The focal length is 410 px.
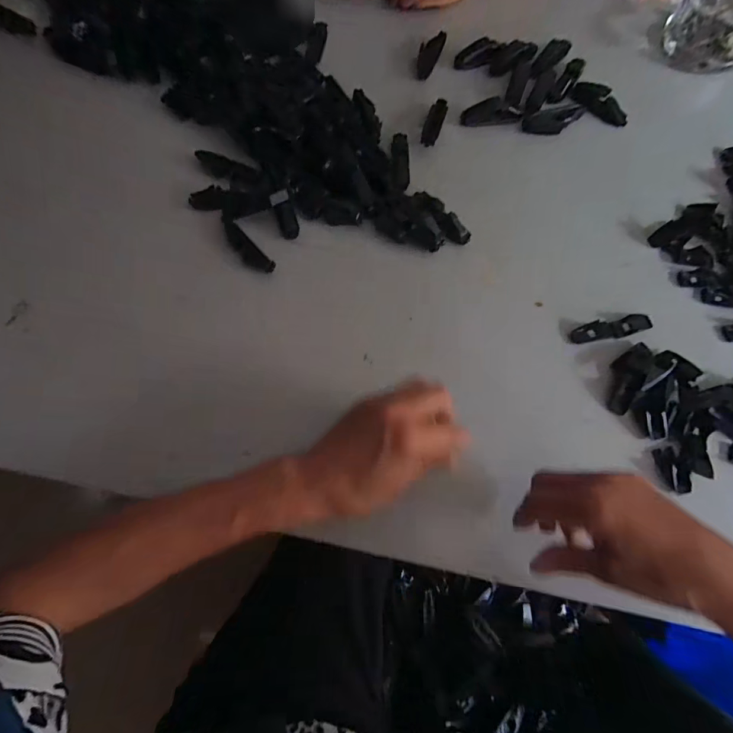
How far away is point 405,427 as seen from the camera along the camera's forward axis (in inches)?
10.83

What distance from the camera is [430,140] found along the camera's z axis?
46.5cm

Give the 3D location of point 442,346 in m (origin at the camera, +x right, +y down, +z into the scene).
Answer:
(0.079, -0.021, 0.427)

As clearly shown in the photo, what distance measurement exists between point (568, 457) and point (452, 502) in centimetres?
12.2

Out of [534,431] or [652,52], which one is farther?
[652,52]

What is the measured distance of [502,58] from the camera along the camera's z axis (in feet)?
1.723

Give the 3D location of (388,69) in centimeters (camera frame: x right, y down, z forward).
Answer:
(2.9, -38.4, 53.5)

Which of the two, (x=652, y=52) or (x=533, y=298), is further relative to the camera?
(x=652, y=52)

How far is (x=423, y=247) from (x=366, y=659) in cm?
42.8

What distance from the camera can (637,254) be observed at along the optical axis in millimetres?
456

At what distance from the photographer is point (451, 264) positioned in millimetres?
438

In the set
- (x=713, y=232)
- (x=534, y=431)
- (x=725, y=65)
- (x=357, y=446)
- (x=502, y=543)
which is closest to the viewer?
(x=357, y=446)

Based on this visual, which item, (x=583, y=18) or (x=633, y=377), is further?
(x=583, y=18)

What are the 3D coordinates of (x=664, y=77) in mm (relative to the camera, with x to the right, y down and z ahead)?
(404, -393, 561)

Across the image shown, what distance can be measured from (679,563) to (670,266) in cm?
33.9

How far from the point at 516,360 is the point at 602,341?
8.6 centimetres

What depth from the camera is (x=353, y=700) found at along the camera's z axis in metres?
0.406

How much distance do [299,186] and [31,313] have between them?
297mm

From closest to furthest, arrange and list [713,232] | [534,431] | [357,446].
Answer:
1. [357,446]
2. [534,431]
3. [713,232]

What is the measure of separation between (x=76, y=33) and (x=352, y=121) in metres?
0.358

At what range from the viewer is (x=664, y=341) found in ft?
1.389

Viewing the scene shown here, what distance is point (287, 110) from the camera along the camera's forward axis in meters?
0.481

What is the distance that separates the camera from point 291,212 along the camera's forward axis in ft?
1.449
